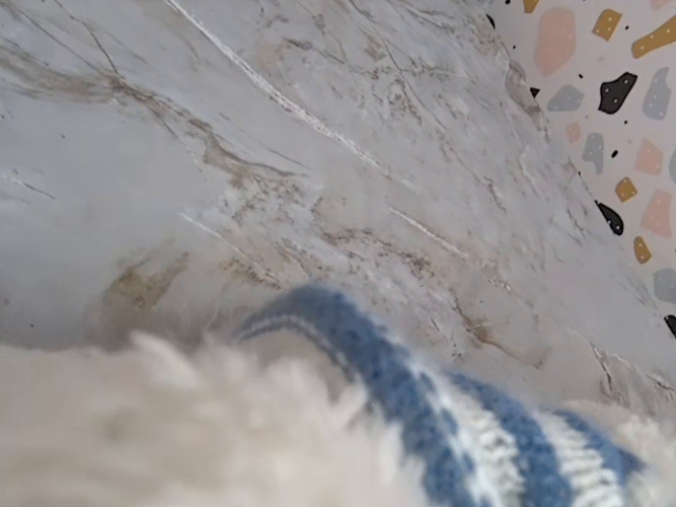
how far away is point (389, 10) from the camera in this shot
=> 25.2 in
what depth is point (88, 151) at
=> 14.1 in
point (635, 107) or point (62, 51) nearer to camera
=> point (62, 51)
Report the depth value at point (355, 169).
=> 18.8 in
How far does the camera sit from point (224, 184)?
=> 15.6 in
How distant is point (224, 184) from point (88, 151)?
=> 2.8 in
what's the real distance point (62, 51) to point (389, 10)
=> 12.8 in
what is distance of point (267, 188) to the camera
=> 16.4 in
